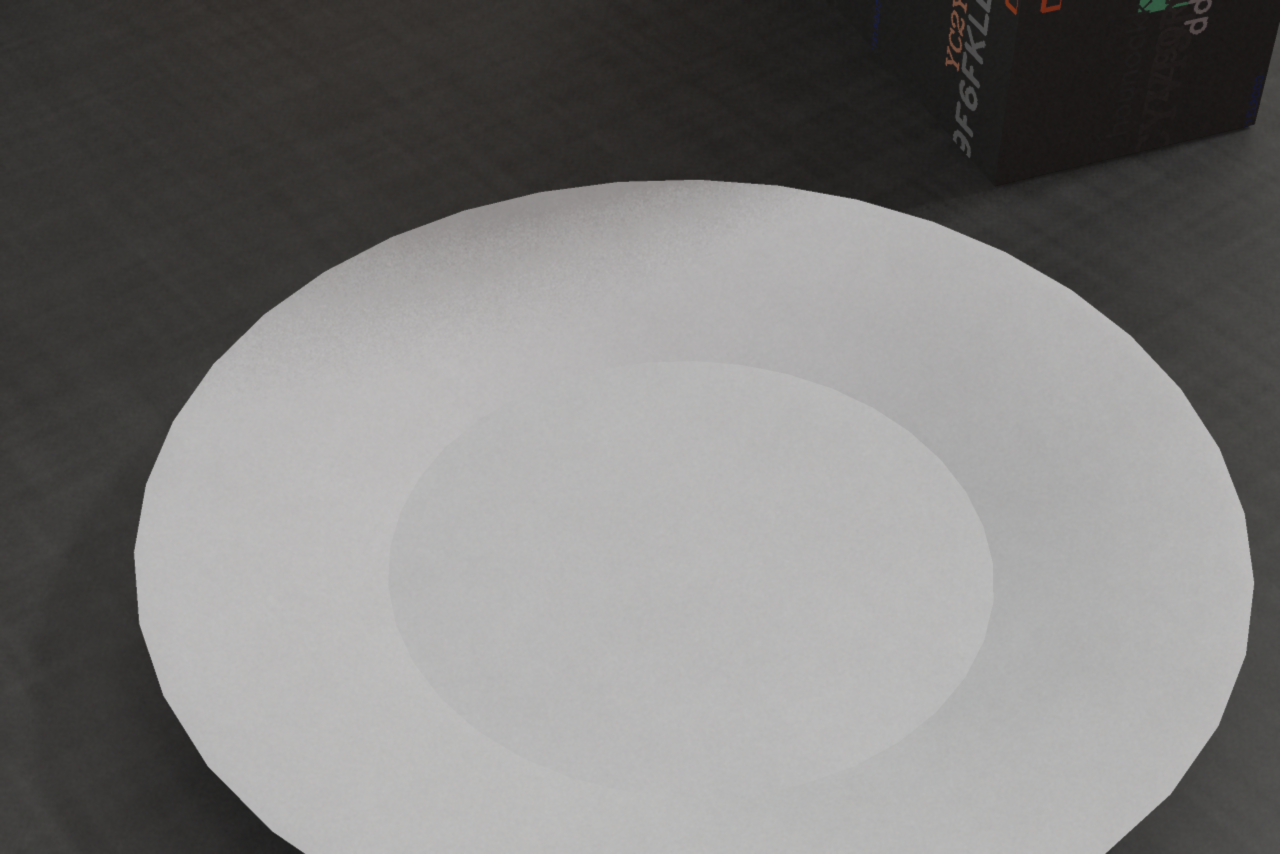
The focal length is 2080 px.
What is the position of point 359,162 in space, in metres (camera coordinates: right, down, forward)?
(-0.054, -0.051, 0.402)

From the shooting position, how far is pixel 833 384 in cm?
34.8

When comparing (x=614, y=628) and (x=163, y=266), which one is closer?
(x=614, y=628)

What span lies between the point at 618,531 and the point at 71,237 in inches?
5.11

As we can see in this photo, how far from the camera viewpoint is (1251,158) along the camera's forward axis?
1.329ft

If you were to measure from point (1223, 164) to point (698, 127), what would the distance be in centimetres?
10.3

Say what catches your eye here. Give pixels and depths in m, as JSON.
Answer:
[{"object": "plate", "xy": [692, 542], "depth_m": 0.320}]

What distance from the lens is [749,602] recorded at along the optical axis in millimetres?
311

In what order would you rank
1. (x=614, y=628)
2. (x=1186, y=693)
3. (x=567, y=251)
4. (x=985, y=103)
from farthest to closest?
1. (x=985, y=103)
2. (x=567, y=251)
3. (x=614, y=628)
4. (x=1186, y=693)

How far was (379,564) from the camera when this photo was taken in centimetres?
31.5

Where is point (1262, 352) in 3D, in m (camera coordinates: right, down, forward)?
(0.108, -0.013, 0.361)

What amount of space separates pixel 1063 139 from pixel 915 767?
0.514ft

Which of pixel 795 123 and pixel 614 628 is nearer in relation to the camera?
pixel 614 628

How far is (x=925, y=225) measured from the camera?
14.21 inches

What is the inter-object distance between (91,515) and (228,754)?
0.071 m

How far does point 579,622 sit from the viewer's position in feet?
1.009

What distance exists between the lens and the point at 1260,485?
0.336m

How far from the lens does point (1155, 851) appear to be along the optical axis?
0.282m
